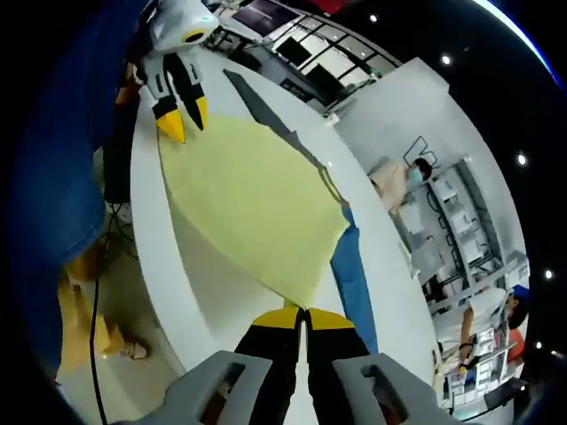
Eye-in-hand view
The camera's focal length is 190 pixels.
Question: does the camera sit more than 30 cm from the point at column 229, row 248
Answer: no

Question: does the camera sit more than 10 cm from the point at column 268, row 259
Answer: yes

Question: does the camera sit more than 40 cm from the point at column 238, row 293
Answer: no

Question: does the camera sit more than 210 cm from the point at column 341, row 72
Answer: yes

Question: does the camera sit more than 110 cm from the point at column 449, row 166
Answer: yes

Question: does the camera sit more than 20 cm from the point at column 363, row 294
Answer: yes

